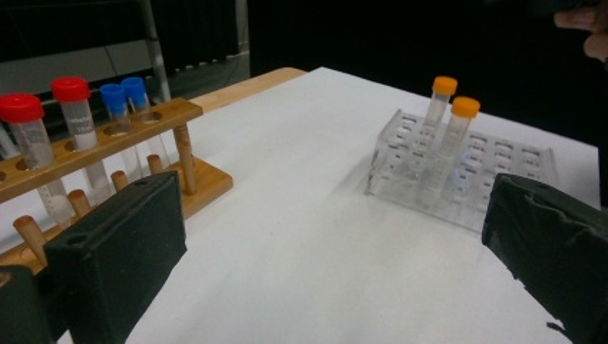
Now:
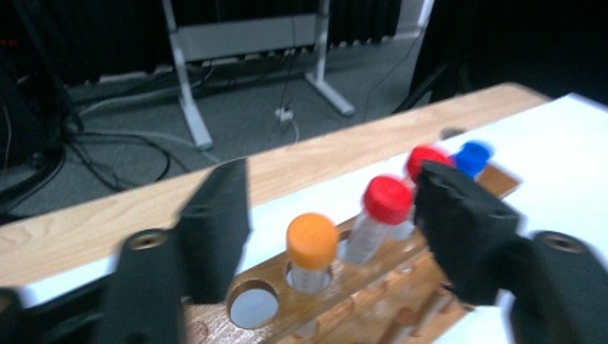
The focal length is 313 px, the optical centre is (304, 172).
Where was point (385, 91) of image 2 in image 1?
hidden
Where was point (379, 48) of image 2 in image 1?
[225, 65]
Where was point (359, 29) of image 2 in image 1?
[201, 51]
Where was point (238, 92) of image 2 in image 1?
hidden
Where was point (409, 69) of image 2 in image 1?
hidden
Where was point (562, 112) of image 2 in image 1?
[309, 79]
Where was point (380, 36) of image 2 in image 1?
[224, 56]
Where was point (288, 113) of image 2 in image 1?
hidden
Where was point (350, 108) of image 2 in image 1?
hidden
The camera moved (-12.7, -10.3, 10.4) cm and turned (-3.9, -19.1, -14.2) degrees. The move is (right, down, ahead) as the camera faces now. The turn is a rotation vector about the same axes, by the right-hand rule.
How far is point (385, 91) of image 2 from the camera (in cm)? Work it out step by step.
Same point in image 1: hidden, so can't triangulate
Depth by eye ~ 183.2 cm
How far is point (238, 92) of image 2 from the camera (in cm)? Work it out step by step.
Same point in image 1: hidden, so can't triangulate
Depth by eye ~ 175.1 cm
